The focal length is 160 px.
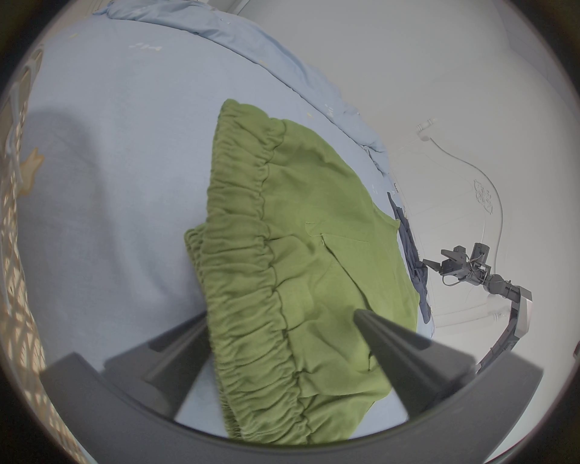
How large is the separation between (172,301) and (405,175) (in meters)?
1.37

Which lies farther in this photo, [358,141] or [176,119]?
[358,141]

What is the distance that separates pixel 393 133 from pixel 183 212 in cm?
163.6

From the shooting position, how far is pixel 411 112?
3.087 ft

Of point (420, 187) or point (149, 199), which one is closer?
point (149, 199)

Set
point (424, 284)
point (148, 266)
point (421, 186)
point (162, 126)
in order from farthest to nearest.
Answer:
point (421, 186) > point (424, 284) > point (162, 126) > point (148, 266)

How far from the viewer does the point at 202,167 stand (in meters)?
0.10

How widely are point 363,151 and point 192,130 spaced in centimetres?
71.7

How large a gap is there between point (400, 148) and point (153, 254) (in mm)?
1518

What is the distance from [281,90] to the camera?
0.859 feet

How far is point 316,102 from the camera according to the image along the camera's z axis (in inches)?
14.73

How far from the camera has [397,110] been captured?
1.06m

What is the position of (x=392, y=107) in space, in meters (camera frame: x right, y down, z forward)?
(1.014, -1.229, 1.108)

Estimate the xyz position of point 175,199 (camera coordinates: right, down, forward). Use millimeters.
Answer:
(-68, -19, 79)

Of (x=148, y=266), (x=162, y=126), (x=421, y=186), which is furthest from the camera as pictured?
(x=421, y=186)

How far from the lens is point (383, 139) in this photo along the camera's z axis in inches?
45.89

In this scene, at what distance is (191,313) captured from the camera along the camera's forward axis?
0.218 feet

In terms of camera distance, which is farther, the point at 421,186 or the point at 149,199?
the point at 421,186

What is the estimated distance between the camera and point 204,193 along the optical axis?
9.3cm

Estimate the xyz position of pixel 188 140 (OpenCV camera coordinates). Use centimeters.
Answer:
(-7.7, -6.9, 9.5)

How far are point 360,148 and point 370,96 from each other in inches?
45.71

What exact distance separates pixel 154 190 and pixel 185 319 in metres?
0.07

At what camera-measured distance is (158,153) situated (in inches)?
3.03
